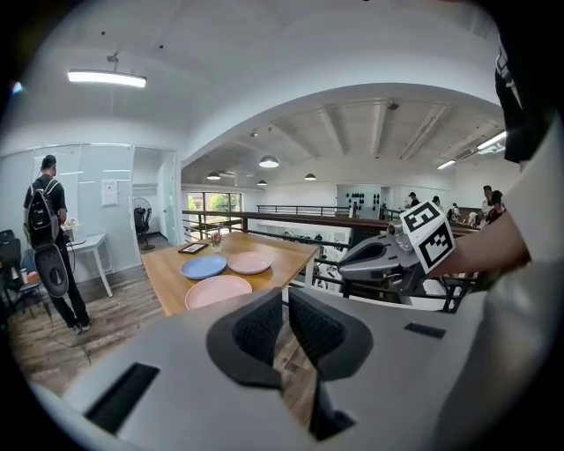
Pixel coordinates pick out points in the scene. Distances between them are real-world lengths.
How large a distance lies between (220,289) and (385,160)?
6798mm

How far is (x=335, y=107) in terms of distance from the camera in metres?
2.602

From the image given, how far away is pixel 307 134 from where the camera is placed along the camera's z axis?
401.3 cm

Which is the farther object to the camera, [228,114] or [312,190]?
[312,190]

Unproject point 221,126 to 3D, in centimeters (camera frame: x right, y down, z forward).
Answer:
(-89.9, -145.5, 159.1)

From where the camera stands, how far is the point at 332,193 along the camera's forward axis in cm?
610.6

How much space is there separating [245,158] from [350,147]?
14.741 feet

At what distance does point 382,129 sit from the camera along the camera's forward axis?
279.2 centimetres

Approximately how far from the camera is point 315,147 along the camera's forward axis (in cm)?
487.3

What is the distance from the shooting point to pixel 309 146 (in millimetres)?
4846

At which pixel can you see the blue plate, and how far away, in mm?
(204,265), 660 mm

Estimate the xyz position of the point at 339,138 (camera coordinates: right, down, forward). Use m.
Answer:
(2.066, -3.145, 4.121)

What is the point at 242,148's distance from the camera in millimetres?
4535

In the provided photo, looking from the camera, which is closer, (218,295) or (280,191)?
(218,295)

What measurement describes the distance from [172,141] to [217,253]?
2.936 m

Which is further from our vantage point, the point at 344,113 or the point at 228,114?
the point at 344,113

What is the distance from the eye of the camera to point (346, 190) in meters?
6.396

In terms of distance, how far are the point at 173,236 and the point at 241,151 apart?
3950mm
